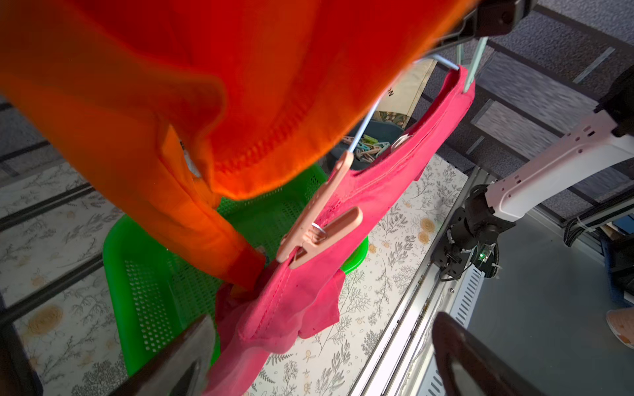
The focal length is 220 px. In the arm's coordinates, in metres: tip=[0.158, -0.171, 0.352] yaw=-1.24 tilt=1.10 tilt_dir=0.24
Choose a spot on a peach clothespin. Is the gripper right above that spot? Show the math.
Peach clothespin: at (307, 235)
Spot straight below the gripper: (284, 355)
Gap right in the picture ≈ -0.005 m, after correcting for the viewing angle (in raw pixels, the point is right of the landing spot)
Gap up in the picture ≈ 0.048 m
Picture right, in the arm's axes = (cos(yaw), sin(yaw)) = (cos(-1.24), sin(-1.24)) = (0.325, -0.946)
Picture up, in the arm's axes = (-sin(yaw), cos(yaw)) = (0.946, 0.325)
Move = gap right * picture right + gap up * picture up = -0.005 * (0.325, -0.946) + 0.048 * (0.946, 0.325) = (0.044, 0.020) m
New position = tip + move = (0.158, -0.171) + (0.044, 0.020) = (0.202, -0.151) m
Distance to move = sqrt(0.044^2 + 0.020^2) = 0.048 m
Lined up (within 0.02 m)? 0.048 >= 0.02, so no
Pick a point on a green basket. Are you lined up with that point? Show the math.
Green basket: at (161, 293)
Spot straight below the gripper: (284, 355)
Gap right in the picture ≈ -0.213 m
Gap up in the picture ≈ 0.079 m
Picture right, in the arm's axes = (cos(yaw), sin(yaw)) = (cos(-1.24), sin(-1.24)) = (0.325, -0.946)
Picture up, in the arm's axes = (-sin(yaw), cos(yaw)) = (0.946, 0.325)
Move = gap right * picture right + gap up * picture up = -0.213 * (0.325, -0.946) + 0.079 * (0.946, 0.325) = (0.006, 0.227) m
New position = tip + move = (0.158, -0.171) + (0.006, 0.227) = (0.164, 0.056) m
Distance to move = sqrt(0.006^2 + 0.227^2) = 0.227 m
Lined up (within 0.02 m)? 0.227 >= 0.02, so no
